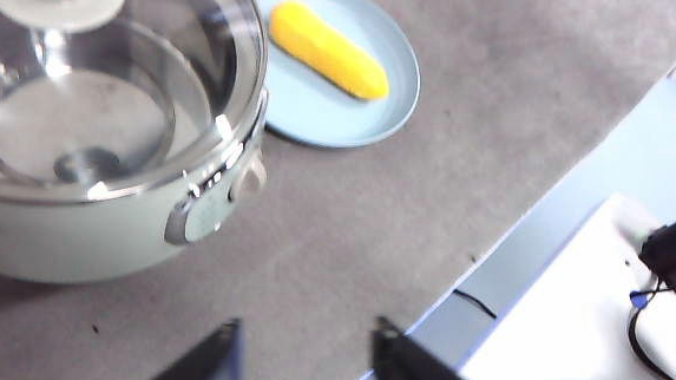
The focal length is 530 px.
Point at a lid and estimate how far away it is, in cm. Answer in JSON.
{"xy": [92, 72], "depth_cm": 40.1}
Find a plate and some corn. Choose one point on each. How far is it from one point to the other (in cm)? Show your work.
Plate: pixel (310, 111), depth ≈ 49.7 cm
Corn: pixel (300, 31), depth ≈ 49.3 cm
Gap in the image plane ≈ 7.3 cm
Depth gap = 49.7 − 49.3 = 0.4 cm
Distance = √(gap in the image plane² + depth gap²) = √(7.3² + 0.4²) = 7.3 cm
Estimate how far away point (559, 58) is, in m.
0.631
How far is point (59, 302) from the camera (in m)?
0.381
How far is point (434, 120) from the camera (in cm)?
54.2
